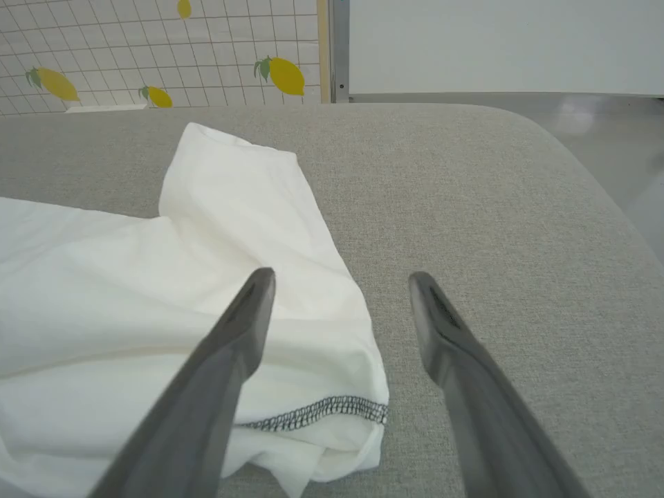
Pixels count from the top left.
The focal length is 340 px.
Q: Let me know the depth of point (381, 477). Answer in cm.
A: 15.4 centimetres
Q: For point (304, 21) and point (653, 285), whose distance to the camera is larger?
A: point (304, 21)
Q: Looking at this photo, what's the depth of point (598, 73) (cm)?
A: 93.3 centimetres
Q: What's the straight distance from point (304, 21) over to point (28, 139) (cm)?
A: 57.6 centimetres
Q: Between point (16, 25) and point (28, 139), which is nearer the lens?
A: point (28, 139)
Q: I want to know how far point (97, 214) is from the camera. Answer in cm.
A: 24.6 centimetres
